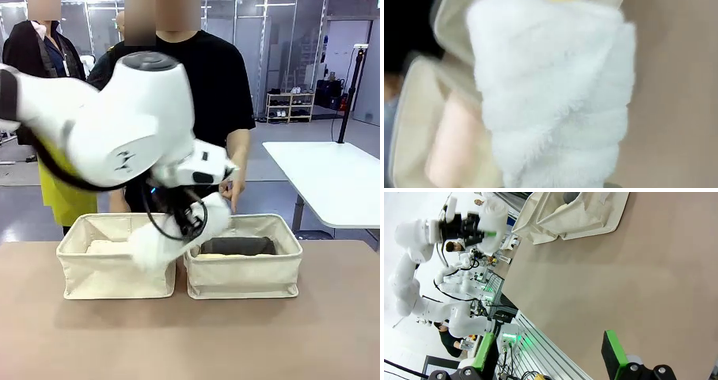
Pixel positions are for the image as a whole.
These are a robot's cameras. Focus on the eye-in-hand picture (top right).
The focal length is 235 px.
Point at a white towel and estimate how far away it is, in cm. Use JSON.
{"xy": [554, 117], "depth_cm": 8.7}
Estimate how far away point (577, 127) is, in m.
0.091
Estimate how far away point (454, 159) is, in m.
0.413
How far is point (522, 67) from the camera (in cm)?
8.6
